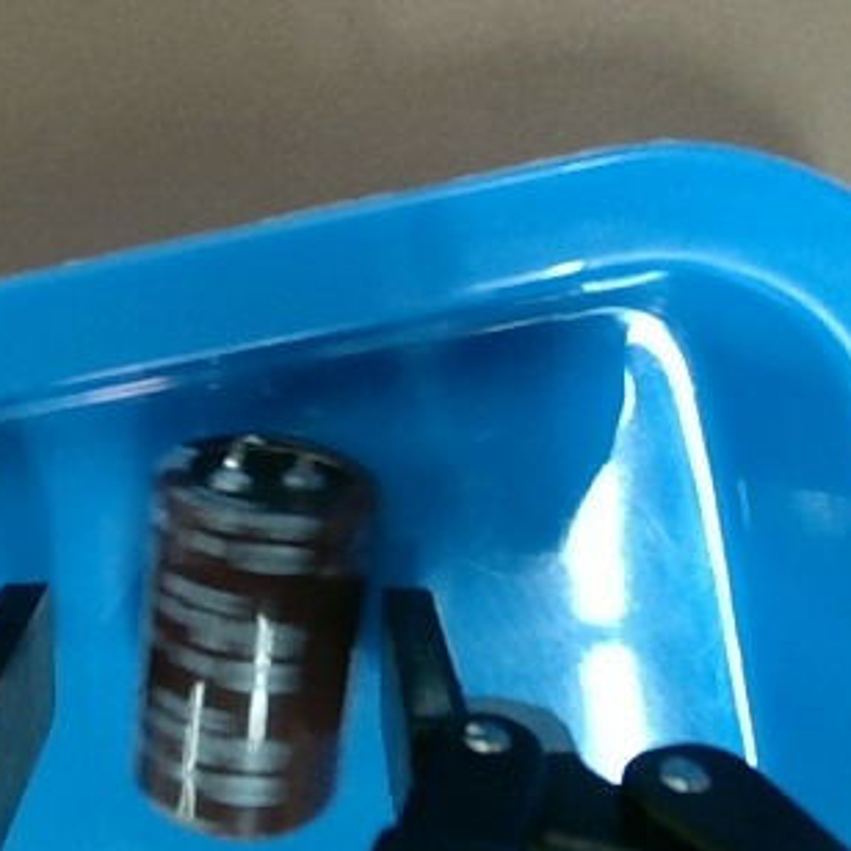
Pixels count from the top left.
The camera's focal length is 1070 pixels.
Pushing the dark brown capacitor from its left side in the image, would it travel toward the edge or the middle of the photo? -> The middle
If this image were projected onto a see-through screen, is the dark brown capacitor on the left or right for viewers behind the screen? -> Right
